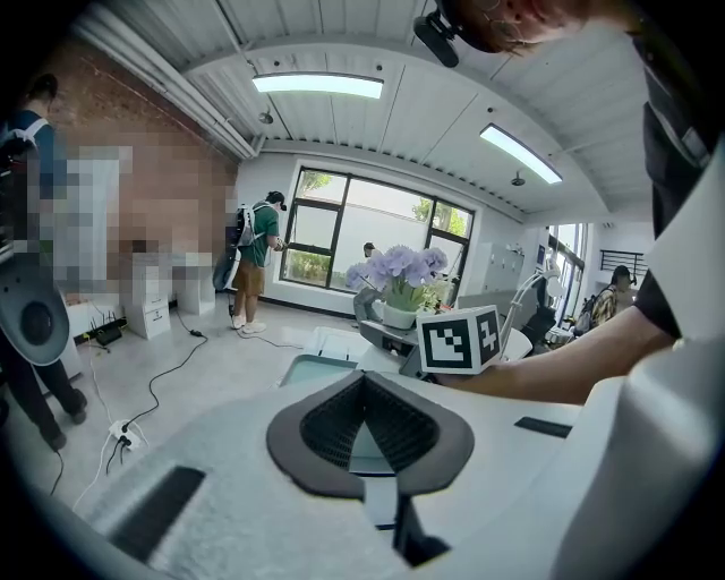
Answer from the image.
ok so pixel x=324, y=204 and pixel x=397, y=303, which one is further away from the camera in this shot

pixel x=324, y=204

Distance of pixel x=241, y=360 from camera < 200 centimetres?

yes

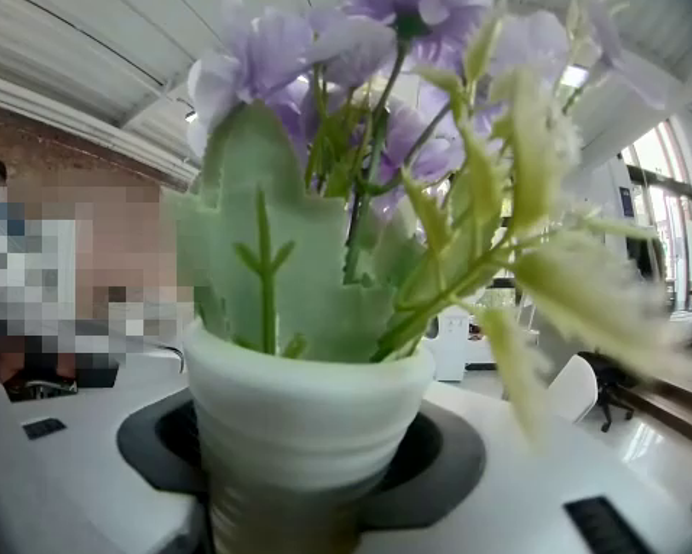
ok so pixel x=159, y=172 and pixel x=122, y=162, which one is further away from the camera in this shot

pixel x=159, y=172

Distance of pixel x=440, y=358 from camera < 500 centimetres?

yes

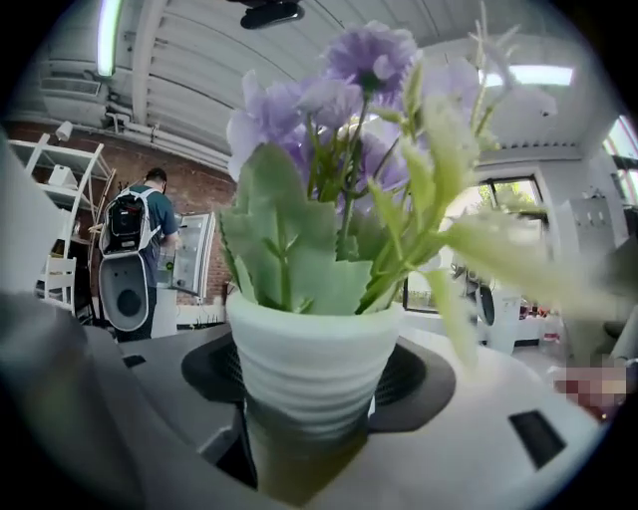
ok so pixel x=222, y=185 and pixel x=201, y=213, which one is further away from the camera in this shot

pixel x=222, y=185

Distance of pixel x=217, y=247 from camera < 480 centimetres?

yes

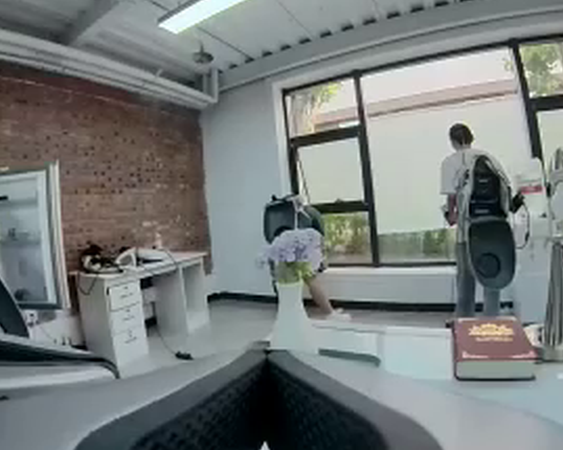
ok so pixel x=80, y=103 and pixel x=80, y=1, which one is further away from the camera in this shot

pixel x=80, y=103

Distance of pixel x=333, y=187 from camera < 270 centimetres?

no

